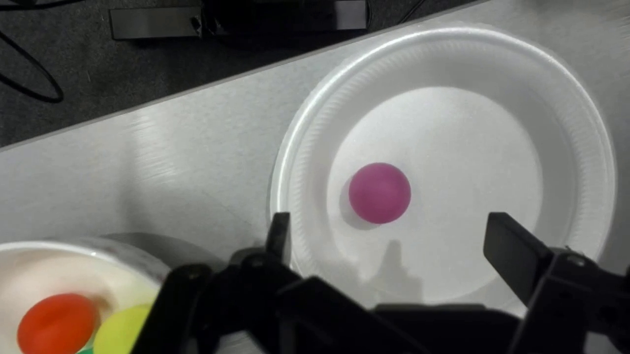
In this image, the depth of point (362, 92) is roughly 23 cm.
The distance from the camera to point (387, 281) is 27 cm.
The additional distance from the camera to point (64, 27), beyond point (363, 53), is 75 cm.
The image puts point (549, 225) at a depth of 26 cm.
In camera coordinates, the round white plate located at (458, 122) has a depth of 25 cm.
